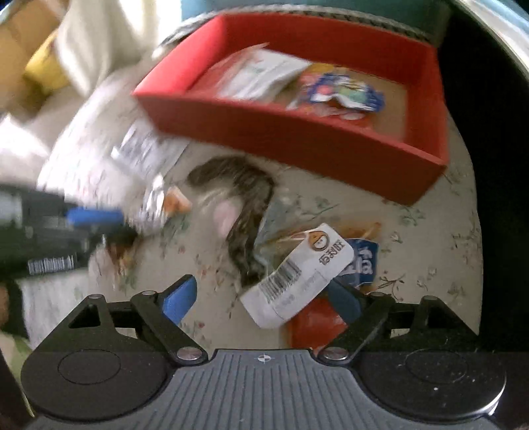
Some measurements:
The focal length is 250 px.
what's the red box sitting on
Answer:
a white floral-print cloth
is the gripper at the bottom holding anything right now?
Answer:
It doesn't seem to be, its two fingers are spread apart.
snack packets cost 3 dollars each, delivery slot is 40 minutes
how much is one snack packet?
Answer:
3 dollars
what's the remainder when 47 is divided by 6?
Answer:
The remainder is 5.
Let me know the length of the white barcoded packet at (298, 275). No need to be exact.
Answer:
8 cm
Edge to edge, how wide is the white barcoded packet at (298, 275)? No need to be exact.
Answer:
3 cm
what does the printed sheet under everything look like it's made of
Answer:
fabric
